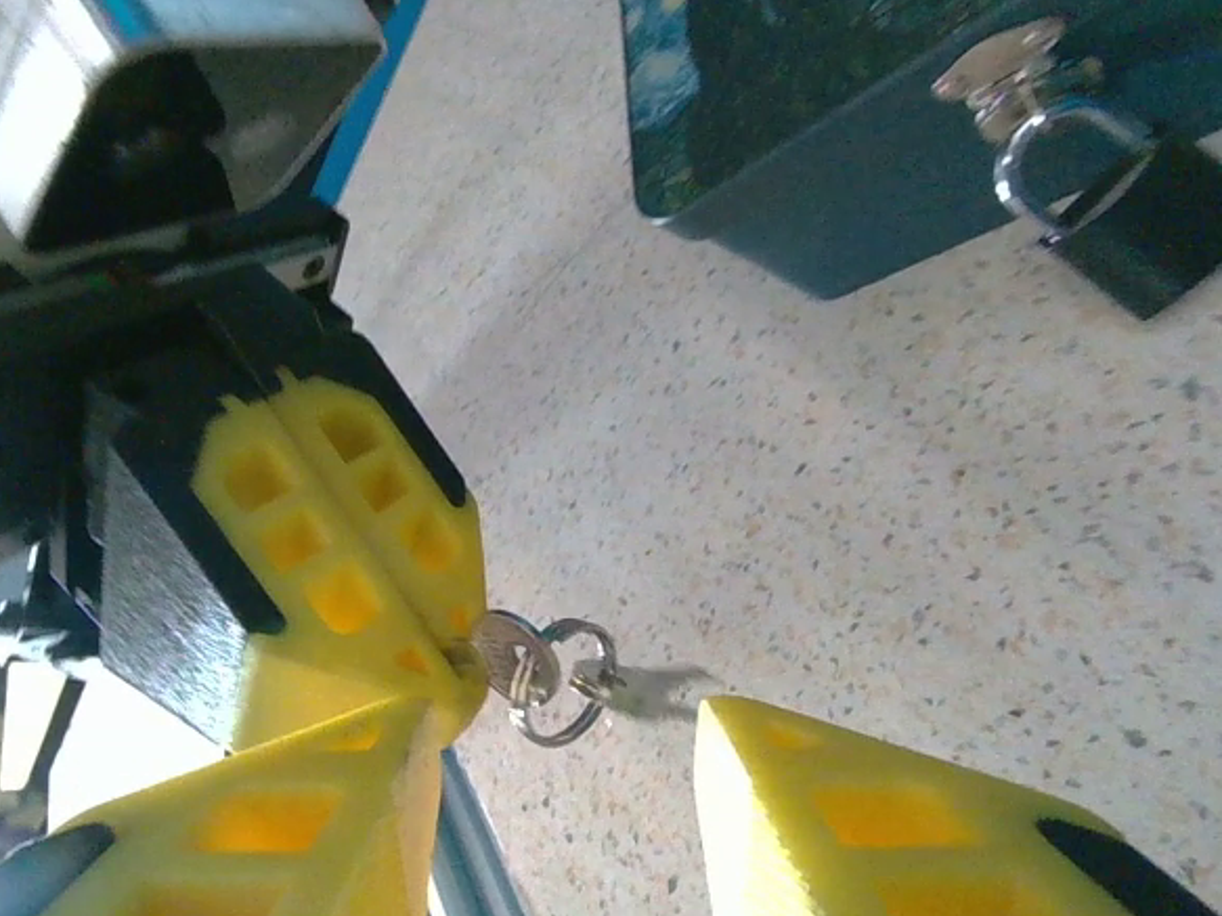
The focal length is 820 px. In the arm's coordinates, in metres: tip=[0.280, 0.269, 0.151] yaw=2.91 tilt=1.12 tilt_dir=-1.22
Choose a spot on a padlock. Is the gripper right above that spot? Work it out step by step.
Padlock: pixel (1141, 233)
Where the gripper would land: (1050, 747)
Offset right in the image ≈ 0.048 m
Offset up in the image ≈ 0.099 m
Image right, in the arm's axes = (cos(yaw), sin(yaw)) = (cos(2.91), sin(2.91)) = (-0.973, 0.230)
Image up, in the arm's axes = (-sin(yaw), cos(yaw)) = (-0.230, -0.973)
Move = offset right × image right + offset up × image up = 0.048 × (-0.973, 0.230) + 0.099 × (-0.230, -0.973) = (-0.069, -0.085) m
Target = tip + move = (0.280, 0.269) + (-0.069, -0.085) = (0.211, 0.184) m
Length of the move = √((-0.069)² + (-0.085)²) = 0.109 m
Lined up (within 0.02 m)? 0.109 ≥ 0.02, so no
